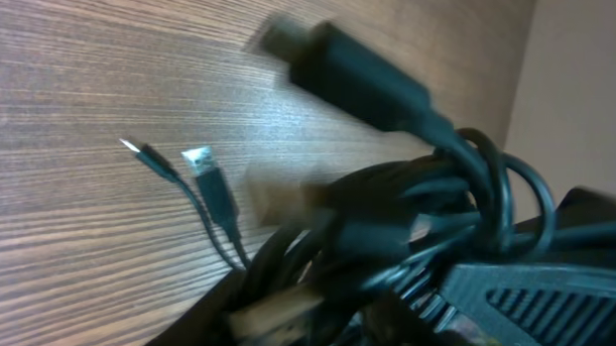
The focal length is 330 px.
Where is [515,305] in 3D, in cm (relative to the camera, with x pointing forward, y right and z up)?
(11.5, 7.4, -4.7)

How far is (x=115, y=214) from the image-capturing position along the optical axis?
23.2 centimetres

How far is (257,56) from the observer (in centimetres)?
28.3

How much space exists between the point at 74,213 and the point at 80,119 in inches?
2.45

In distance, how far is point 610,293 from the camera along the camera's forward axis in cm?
10.7

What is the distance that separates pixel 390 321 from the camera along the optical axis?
0.066 m

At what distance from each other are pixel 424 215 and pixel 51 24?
224 mm

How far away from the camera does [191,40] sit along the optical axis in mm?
241

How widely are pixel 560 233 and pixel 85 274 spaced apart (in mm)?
276

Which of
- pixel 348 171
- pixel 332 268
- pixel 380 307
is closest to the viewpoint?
pixel 380 307

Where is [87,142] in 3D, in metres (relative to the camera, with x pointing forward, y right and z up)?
(0.211, -0.143, 0.020)

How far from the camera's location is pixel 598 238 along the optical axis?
120 mm

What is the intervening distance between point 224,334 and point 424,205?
0.245 feet

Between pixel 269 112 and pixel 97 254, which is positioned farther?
pixel 269 112

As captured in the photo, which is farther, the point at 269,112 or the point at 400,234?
the point at 269,112

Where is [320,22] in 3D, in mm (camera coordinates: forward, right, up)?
(323, 12, 149)

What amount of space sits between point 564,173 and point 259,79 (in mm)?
806

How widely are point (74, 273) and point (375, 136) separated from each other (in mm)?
346

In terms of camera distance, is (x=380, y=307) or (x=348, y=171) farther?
(x=348, y=171)

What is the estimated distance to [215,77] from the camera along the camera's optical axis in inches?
10.26

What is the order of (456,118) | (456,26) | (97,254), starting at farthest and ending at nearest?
(456,118) > (456,26) > (97,254)

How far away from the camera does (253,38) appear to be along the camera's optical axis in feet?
0.907

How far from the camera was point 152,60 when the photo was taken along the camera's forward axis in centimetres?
22.6
